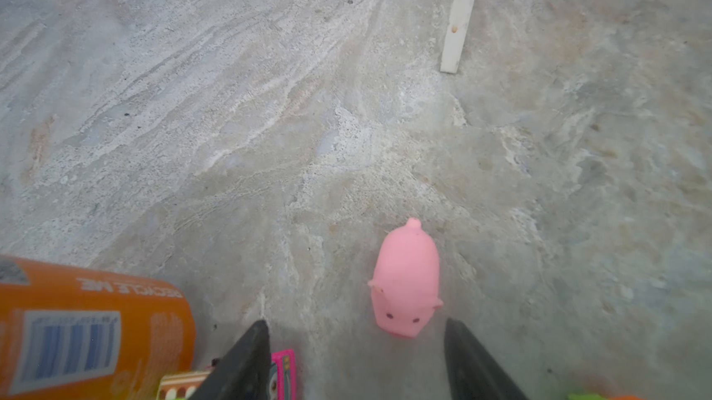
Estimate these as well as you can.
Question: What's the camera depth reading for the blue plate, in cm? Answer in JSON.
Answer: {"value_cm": null}

Question: What does the pink pig measure across, in cm? Answer in JSON.
Answer: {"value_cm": 3.2}

